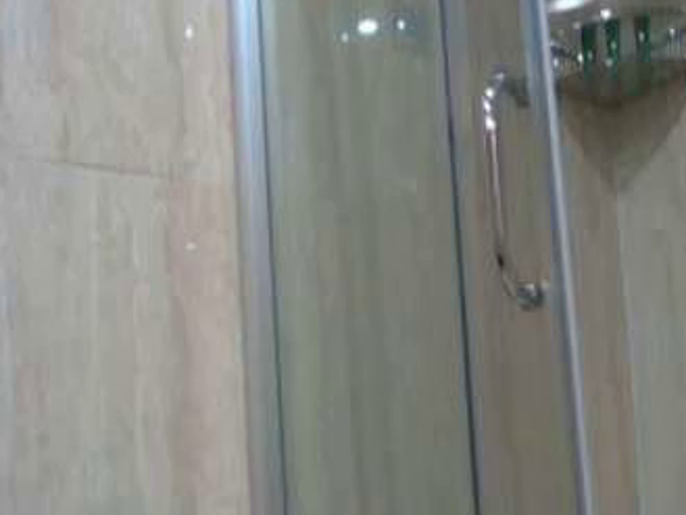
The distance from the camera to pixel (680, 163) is 128.8 cm.
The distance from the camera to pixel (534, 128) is 59.0 cm.
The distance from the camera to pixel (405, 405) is 68.2 cm.
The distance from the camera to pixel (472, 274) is 60.9 cm.
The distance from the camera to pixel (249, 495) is 89.4 cm.
